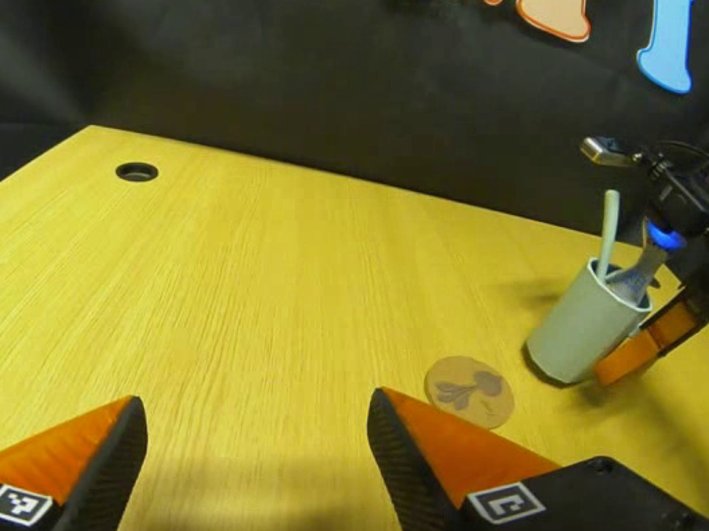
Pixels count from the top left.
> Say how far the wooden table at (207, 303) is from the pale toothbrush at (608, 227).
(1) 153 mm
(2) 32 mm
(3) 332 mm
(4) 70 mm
3
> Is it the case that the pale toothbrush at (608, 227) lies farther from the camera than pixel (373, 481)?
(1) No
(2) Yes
2
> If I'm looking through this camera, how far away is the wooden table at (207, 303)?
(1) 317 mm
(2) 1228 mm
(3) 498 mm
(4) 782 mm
1
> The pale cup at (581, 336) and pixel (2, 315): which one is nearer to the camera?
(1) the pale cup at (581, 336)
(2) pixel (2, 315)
2
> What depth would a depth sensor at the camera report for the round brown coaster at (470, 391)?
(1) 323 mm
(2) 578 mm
1
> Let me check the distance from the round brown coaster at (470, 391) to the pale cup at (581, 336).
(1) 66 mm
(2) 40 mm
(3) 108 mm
3
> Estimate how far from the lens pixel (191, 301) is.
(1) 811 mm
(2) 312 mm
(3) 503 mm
2
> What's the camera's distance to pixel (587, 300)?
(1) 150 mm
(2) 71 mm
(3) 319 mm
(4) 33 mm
3
